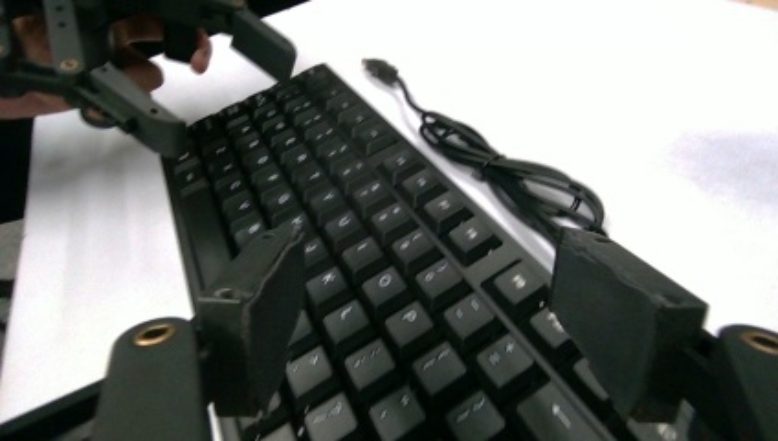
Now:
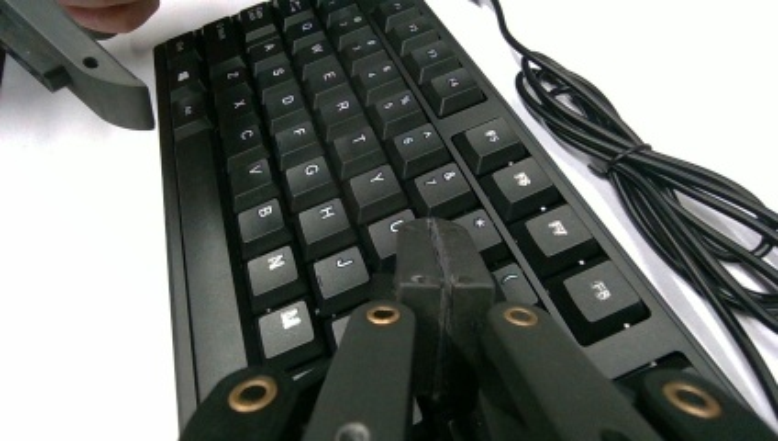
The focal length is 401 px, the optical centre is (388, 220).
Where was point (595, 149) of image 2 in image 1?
[471, 163]
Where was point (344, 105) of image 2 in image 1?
[302, 157]
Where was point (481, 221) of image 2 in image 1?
[396, 209]
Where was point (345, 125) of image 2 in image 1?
[304, 169]
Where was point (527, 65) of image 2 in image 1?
[425, 120]
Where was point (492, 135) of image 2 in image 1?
[401, 160]
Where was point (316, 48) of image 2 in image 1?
[279, 126]
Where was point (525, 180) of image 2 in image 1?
[423, 182]
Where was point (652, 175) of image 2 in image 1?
[508, 173]
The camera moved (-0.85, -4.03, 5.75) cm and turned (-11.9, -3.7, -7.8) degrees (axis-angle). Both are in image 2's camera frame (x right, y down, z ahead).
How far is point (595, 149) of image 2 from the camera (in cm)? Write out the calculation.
Same point in image 1: (471, 163)
Lens distortion: small
With the camera's turn undone = (471, 163) rotated by (11.9, 3.7, 7.8) degrees = (517, 87)
Parallax in x = 517 − 595 = -78 px
Pixels from centre = 517 − 388 = 129 px
Depth = (focal length × move right − pixels from centre × move ahead) ÷ parallax = (401 × (-0.85) − 129 × 5.75) ÷ (-78) = (-340.85 − 741.75) ÷ (-78) = -1082.6 ÷ (-78) = 13.9 cm
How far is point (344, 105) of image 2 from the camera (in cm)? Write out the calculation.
Same point in image 1: (302, 157)
Lens distortion: small
With the camera's turn undone = (302, 157) rotated by (11.9, 3.7, 7.8) degrees = (340, 59)
Parallax in y = 59 − 105 = -46 px
Pixels from centre = 59 − 220 = -161 px
Depth = (focal length × move down − pixels from centre × move ahead) ÷ parallax = (401 × (-4.03) − (-161) × 5.75) ÷ (-46) = (-1616.03 − (-925.75)) ÷ (-46) = -690.28 ÷ (-46) = 15.0 cm
